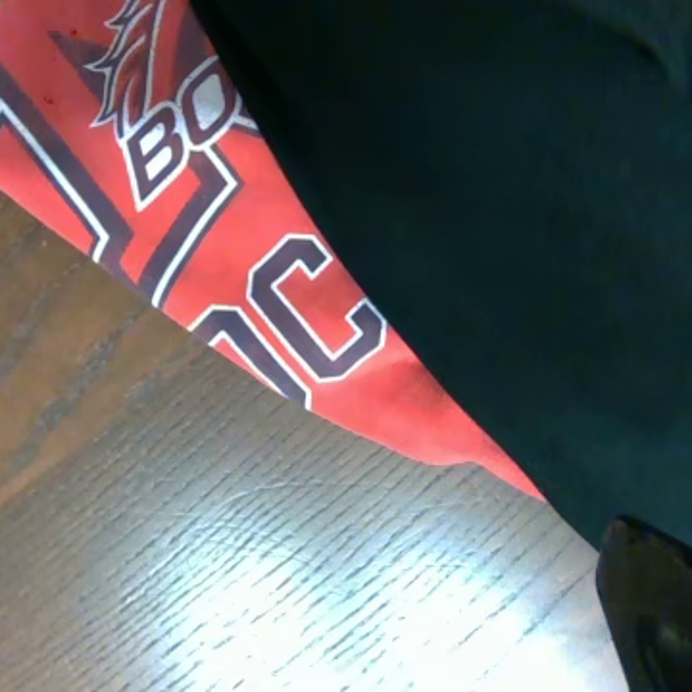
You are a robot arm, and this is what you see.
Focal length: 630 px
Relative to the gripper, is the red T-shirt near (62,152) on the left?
yes
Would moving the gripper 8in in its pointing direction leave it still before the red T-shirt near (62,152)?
no
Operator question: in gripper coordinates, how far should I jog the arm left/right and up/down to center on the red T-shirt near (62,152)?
left: 2.8in, up: 1.7in
